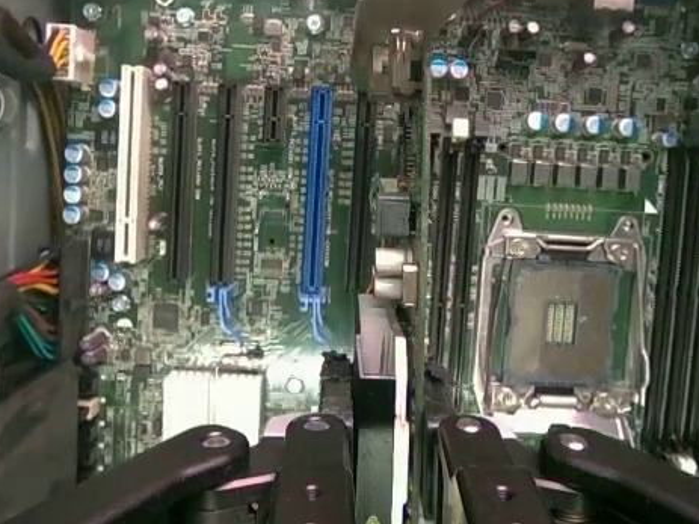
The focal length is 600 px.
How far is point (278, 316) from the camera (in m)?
0.27
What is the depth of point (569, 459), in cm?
9.6
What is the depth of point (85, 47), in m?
0.26
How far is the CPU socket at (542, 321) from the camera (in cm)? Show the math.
True span ≈ 7.7 cm
Opposite edges: (477, 318), (642, 328)
Span in the image = √((642 - 477)² + (328 - 318)²) = 165 px
Distance = focal length · true span / span in the image = 600 · 7.7 / 165 = 28.0 cm
